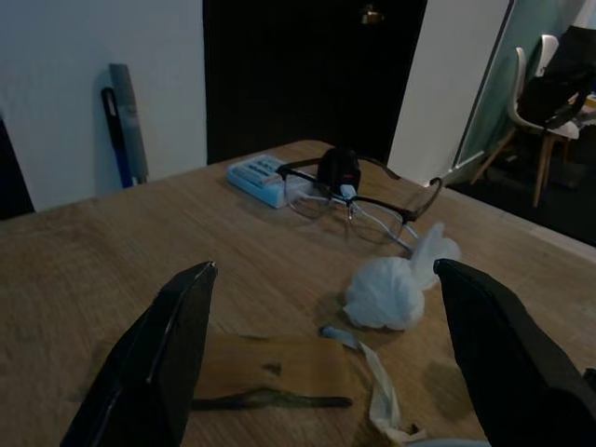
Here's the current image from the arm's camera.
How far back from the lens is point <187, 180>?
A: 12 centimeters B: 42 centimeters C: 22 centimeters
B
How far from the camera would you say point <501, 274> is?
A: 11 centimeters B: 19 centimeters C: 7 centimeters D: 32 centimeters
D
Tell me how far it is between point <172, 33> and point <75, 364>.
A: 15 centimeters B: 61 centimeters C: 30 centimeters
B
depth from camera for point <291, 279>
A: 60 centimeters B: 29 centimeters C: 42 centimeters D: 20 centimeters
B
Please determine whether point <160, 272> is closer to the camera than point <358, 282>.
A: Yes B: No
B
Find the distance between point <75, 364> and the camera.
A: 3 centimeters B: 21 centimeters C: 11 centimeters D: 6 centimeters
B
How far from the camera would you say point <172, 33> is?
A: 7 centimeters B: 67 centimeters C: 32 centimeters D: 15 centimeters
B
